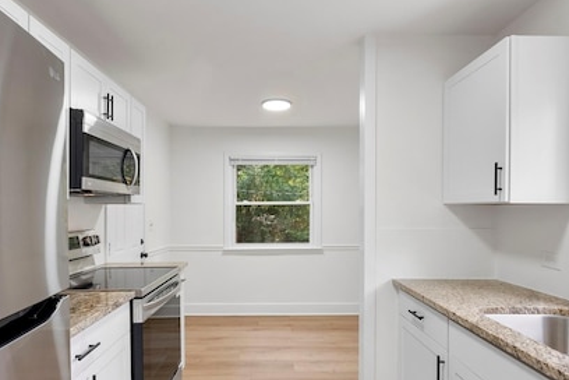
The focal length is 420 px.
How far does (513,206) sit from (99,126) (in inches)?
90.3

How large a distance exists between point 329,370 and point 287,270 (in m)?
2.04

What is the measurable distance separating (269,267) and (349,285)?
41.8 inches

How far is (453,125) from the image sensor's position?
2.52 m

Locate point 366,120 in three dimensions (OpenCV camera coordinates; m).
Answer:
(0.50, -0.42, 2.64)

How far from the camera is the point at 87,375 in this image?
1.49 m

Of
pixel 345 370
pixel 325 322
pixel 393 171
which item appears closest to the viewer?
pixel 393 171

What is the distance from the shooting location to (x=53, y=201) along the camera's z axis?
925mm

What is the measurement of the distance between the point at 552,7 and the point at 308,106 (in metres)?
2.44

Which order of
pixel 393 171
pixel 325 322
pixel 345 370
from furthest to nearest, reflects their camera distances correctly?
1. pixel 325 322
2. pixel 345 370
3. pixel 393 171

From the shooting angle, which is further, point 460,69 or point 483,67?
point 460,69

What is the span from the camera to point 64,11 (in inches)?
89.4

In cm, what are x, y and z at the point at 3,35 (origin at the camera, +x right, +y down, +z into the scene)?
(-51, -28, 76)

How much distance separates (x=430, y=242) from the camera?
8.61 ft

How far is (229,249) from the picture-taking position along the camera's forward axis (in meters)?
5.34

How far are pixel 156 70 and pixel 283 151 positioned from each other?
2495mm

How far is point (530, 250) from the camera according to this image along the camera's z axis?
2290mm

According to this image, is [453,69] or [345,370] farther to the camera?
[345,370]

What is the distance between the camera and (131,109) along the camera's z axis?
2.95 meters

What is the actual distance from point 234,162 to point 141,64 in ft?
8.10

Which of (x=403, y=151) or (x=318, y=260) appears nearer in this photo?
(x=403, y=151)

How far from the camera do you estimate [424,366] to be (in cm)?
209

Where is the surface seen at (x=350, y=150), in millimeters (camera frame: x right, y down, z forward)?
(851, -499, 5511)
